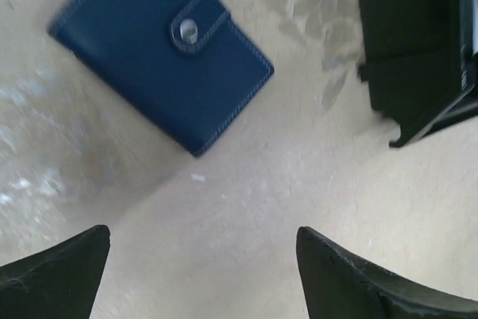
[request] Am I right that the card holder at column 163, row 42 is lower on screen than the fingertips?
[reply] No.
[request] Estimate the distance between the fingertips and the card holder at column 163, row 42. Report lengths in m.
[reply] 0.106 meters.
